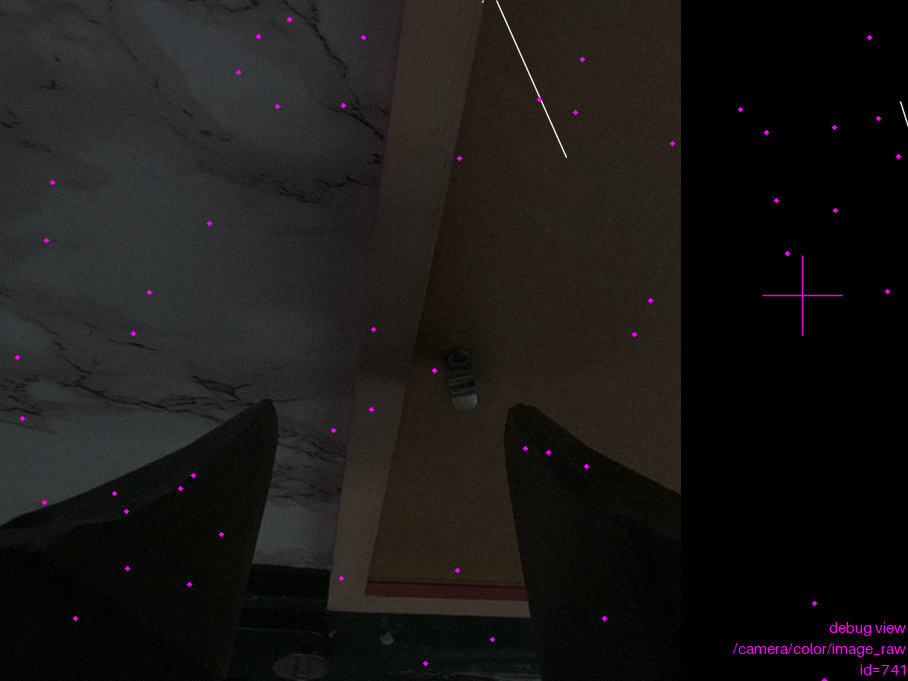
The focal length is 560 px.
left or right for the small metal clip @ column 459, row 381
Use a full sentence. Measured against the claw, the small metal clip @ column 459, row 381 lies right.
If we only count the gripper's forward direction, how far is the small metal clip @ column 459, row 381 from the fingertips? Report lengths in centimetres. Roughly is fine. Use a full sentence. Along where the gripper points, the separation between its tips and the small metal clip @ column 459, row 381 is 2 cm.
